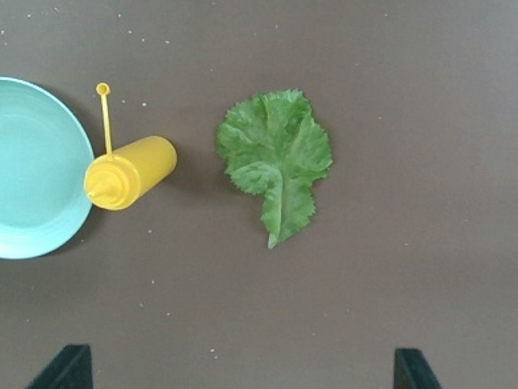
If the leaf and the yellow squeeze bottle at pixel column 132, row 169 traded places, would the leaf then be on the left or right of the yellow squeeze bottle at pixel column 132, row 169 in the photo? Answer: Left
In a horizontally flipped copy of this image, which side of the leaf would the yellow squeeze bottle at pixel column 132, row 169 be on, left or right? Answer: Right
